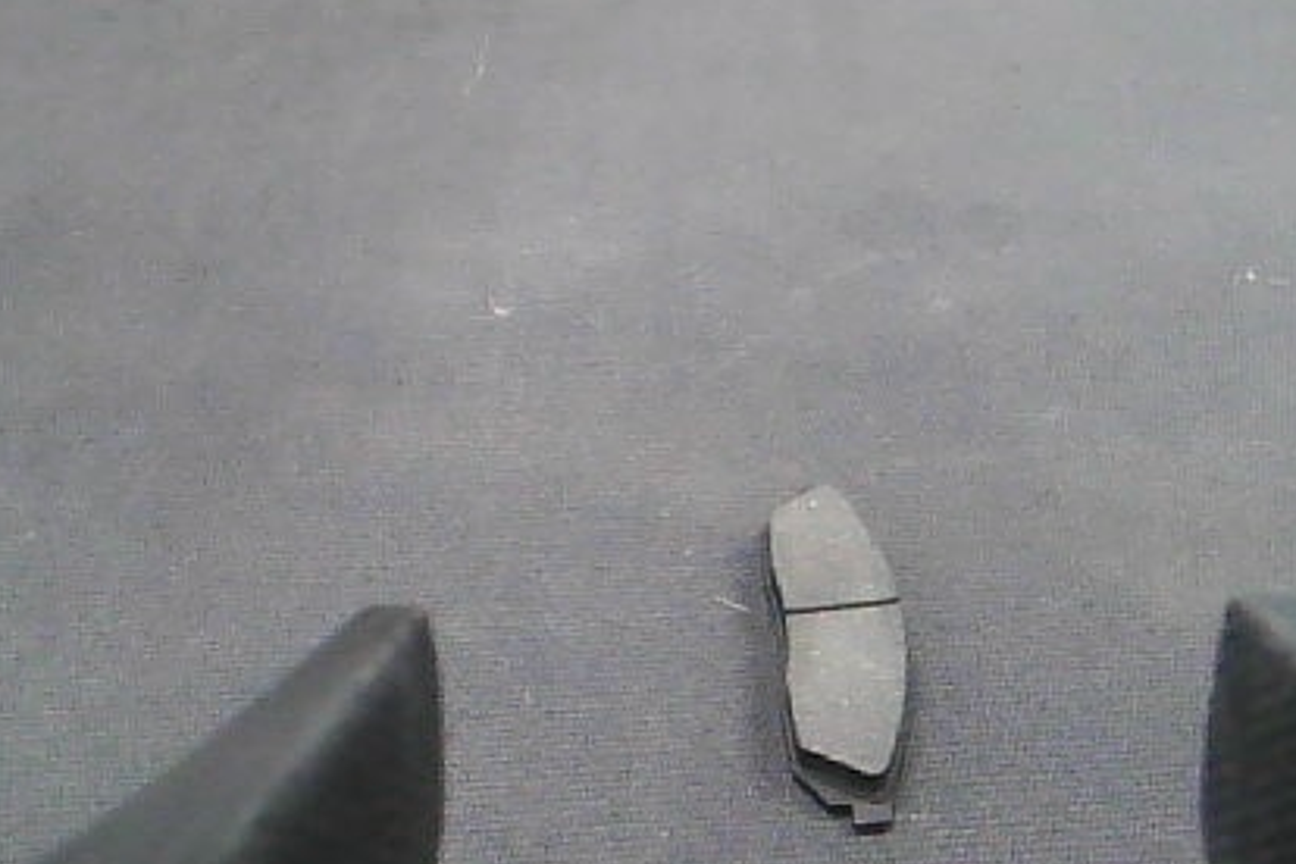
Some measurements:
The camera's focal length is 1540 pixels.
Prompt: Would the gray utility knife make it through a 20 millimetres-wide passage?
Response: No

